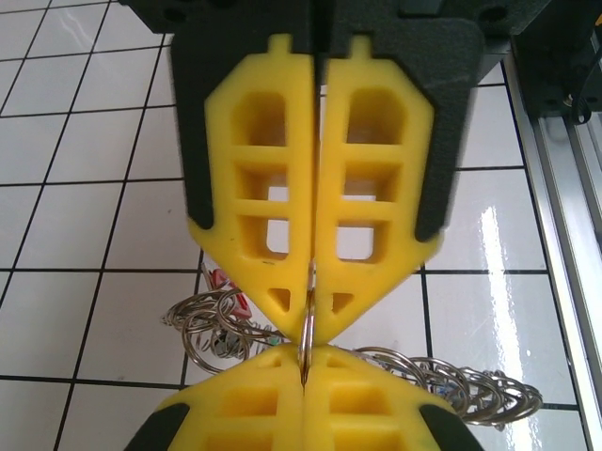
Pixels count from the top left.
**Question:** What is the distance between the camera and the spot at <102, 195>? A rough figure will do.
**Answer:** 39 cm

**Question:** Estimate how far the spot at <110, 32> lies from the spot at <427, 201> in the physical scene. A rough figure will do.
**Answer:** 58 cm

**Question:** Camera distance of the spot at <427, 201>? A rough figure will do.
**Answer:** 7 cm

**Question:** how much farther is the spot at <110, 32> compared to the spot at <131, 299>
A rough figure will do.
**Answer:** 16 cm

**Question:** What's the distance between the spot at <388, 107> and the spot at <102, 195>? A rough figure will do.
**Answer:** 40 cm

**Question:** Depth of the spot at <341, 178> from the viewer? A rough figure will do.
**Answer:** 7 cm

